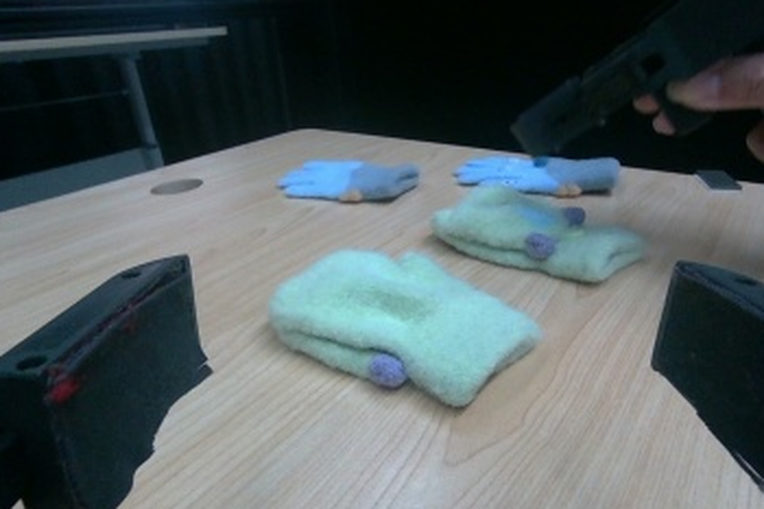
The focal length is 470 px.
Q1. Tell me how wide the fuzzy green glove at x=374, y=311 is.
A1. 109mm

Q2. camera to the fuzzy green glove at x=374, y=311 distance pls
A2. 210mm

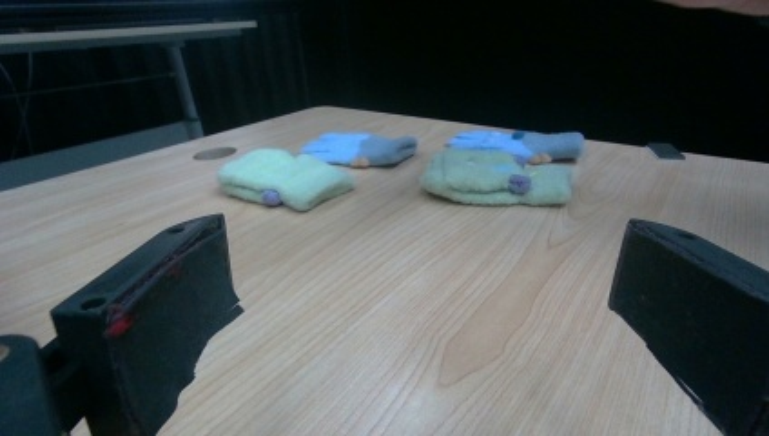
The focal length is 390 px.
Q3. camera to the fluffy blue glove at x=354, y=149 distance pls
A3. 411mm

